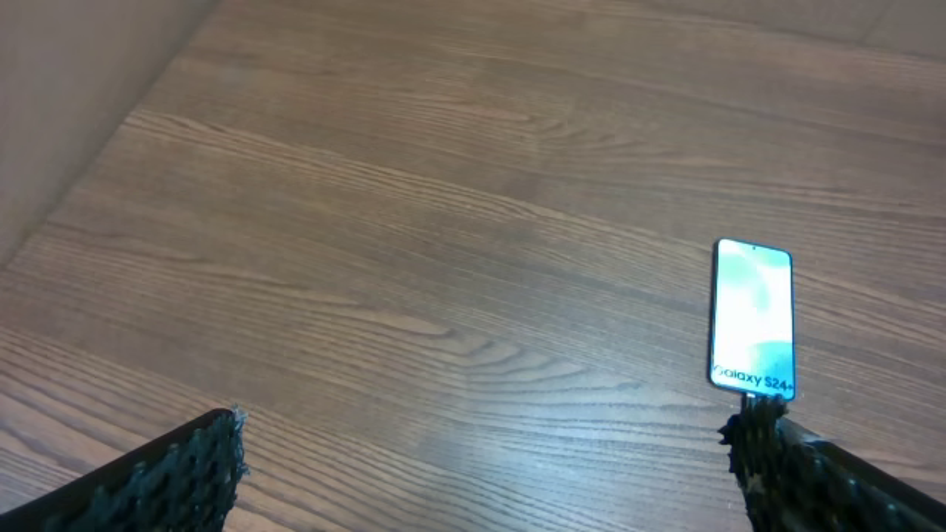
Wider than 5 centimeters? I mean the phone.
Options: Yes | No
Yes
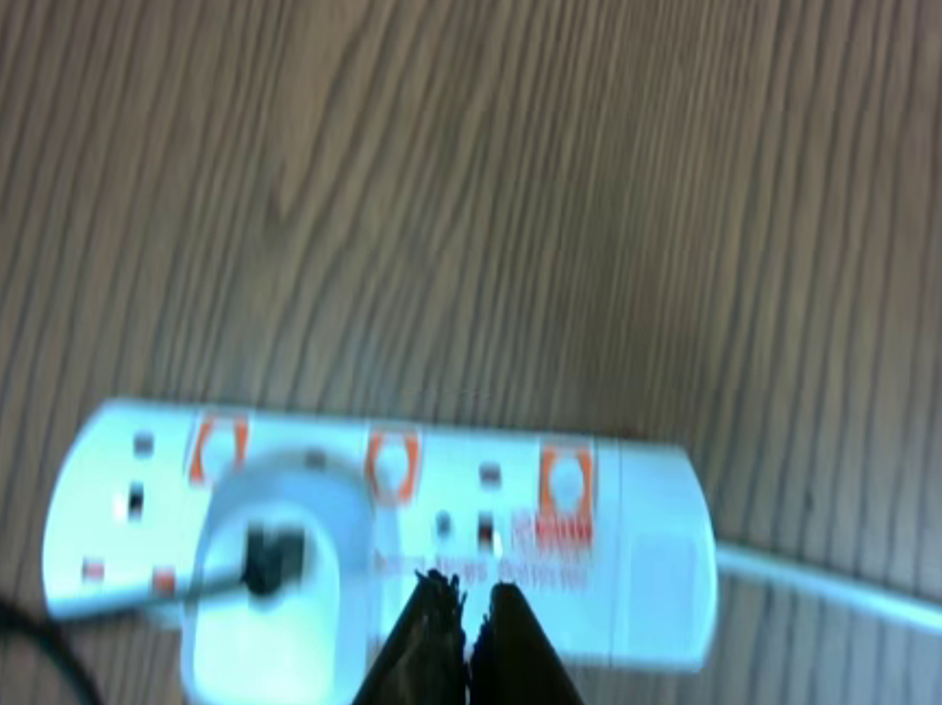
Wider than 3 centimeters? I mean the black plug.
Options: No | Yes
No
